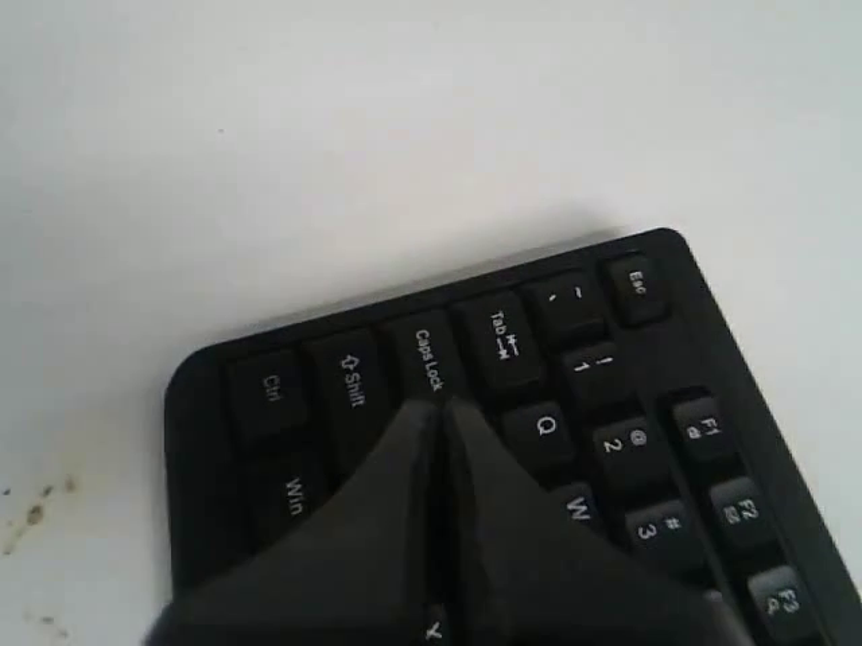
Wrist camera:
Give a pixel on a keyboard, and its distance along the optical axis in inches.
(633, 446), 6 in
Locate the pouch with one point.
Not in this picture.
